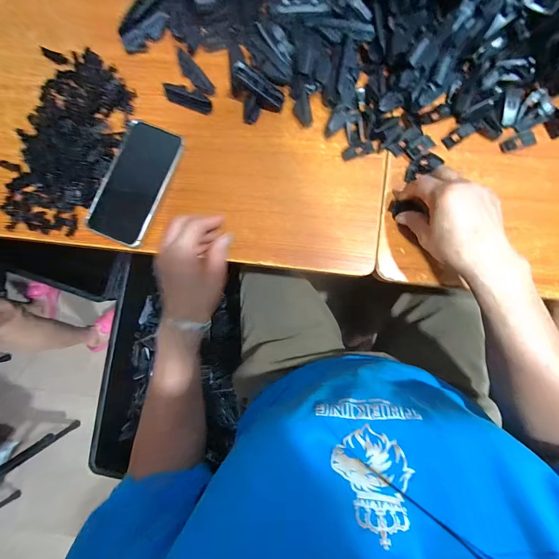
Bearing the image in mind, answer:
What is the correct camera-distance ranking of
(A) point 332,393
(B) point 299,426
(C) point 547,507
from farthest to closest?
(A) point 332,393
(B) point 299,426
(C) point 547,507

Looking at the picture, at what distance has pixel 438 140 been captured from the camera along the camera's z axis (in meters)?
0.364

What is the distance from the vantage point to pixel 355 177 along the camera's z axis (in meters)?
0.370

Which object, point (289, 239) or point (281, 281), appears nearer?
point (289, 239)

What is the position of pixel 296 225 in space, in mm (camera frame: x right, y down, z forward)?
(24, -73, 373)

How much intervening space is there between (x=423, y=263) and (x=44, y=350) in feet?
4.375

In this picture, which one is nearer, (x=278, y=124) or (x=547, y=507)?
(x=547, y=507)

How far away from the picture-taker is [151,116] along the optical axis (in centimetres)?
39.4

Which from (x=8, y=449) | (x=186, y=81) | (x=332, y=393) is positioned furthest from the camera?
(x=8, y=449)

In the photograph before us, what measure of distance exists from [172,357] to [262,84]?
364 millimetres

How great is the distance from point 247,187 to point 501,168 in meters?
0.333

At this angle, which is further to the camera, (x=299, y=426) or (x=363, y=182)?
(x=363, y=182)

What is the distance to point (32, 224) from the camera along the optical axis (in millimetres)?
400

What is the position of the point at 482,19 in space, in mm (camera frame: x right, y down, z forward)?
(250, -320, 341)

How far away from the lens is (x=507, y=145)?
14.02 inches

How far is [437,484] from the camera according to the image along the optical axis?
184 millimetres

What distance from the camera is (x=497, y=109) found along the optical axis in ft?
1.155

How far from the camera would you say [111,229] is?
0.371 m

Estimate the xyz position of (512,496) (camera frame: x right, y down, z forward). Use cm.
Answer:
(14.8, 13.8, 16.8)

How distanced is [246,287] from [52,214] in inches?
12.37

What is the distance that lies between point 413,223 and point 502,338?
15.2 cm

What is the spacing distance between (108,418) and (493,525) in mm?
794

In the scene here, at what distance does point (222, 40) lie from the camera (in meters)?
0.385
